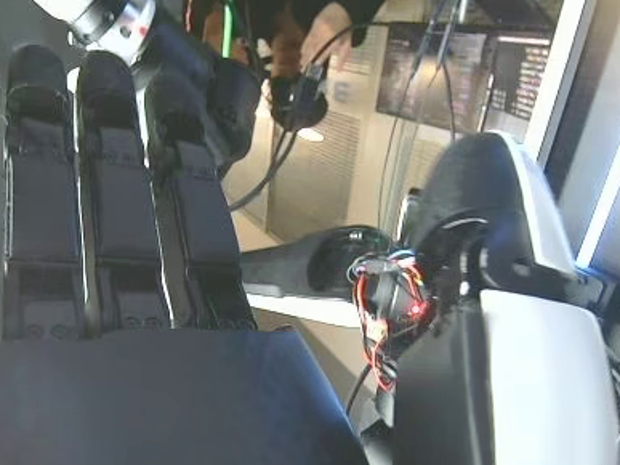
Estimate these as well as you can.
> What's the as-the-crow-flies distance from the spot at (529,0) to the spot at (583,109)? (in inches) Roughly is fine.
Approximately 51 in.
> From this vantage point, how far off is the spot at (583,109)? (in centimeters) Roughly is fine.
The spot at (583,109) sits about 44 cm away.
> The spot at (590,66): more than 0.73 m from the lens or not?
no
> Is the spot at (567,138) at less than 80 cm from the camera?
yes
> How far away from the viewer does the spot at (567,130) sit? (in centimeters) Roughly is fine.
Somewhere near 45 cm.
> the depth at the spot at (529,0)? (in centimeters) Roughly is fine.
The camera is 156 cm from the spot at (529,0).
